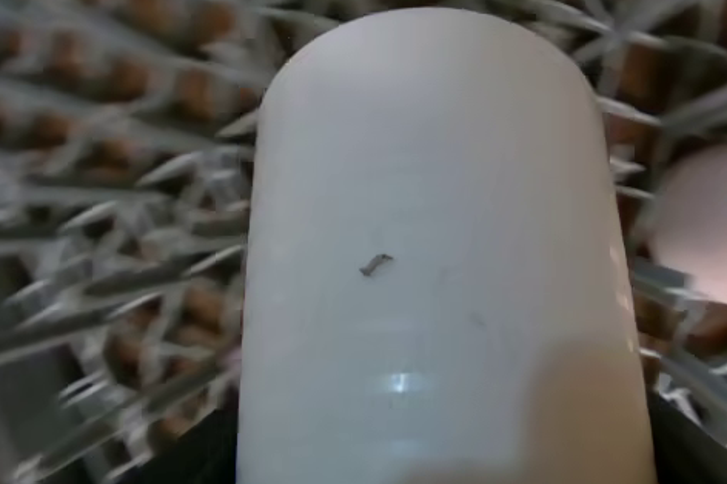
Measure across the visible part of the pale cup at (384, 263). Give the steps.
Actual span ≈ 6.2 cm
Endpoints: (248, 263), (624, 263)
Span in pixels = 624 - 248 = 376 px
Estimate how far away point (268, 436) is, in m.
0.070
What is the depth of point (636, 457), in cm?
7.2
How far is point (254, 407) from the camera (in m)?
0.074
